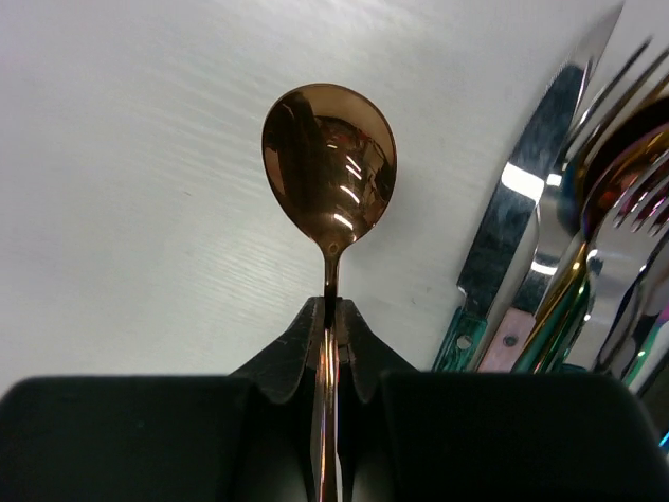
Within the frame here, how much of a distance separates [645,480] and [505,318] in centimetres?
14.6

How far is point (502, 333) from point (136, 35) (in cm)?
18.4

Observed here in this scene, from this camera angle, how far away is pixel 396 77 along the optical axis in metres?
0.153

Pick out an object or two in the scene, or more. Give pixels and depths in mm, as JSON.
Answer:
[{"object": "silver fork", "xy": [630, 223], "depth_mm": 154}, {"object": "shiny copper round-bowled spoon", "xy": [330, 167], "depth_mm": 124}, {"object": "teal handle", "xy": [462, 339], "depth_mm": 173}]

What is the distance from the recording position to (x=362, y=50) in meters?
0.151

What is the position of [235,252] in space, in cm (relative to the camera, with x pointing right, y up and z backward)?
(-4.2, -0.1, -17.8)

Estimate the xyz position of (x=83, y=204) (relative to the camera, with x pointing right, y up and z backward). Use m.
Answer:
(-0.109, 0.020, -0.178)

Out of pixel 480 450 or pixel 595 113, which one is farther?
pixel 595 113

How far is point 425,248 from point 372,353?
0.086 meters

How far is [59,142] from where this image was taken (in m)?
0.171

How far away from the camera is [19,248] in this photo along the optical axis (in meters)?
0.187

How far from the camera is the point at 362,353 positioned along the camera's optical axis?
9.2 centimetres

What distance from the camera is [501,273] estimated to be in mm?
166

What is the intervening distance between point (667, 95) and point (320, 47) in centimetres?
12.2

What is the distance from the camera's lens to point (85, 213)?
0.588 feet

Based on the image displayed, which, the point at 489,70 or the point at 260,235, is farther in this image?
the point at 260,235

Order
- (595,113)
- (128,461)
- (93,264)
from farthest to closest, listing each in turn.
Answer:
(93,264), (595,113), (128,461)

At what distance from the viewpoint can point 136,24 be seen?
0.156 m
